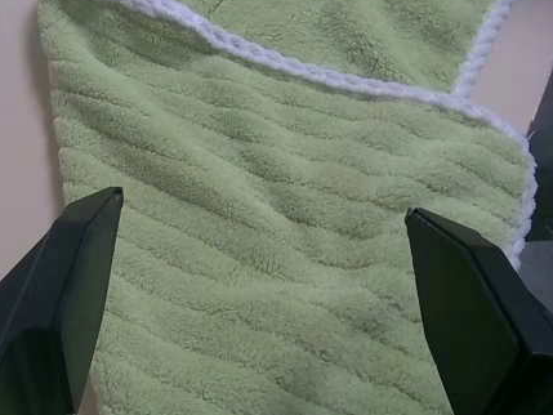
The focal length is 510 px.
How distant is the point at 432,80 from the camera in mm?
250

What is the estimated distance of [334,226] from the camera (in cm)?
20.2

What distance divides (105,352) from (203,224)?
0.059 meters

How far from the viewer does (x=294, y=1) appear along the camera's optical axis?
0.271m

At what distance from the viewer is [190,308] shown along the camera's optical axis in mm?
178

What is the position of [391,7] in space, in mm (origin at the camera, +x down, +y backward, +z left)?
(-107, -274, -60)

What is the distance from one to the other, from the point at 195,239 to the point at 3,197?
87 mm

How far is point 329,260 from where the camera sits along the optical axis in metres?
0.195

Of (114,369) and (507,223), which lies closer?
(114,369)

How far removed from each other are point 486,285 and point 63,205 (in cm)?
16.9

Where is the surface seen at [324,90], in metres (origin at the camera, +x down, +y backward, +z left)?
(-0.054, -0.238, -0.022)

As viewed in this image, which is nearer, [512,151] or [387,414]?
[387,414]

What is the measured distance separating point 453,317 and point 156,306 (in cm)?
10.5

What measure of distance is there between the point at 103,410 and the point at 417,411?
0.330ft

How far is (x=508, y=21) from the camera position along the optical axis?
282 millimetres

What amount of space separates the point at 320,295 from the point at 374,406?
0.129 feet

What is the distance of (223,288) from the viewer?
18.3 centimetres

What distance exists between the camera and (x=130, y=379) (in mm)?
159

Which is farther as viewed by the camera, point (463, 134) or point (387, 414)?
point (463, 134)

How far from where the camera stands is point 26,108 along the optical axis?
228 mm

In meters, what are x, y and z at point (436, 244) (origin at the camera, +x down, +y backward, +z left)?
(0.008, -0.116, -0.035)
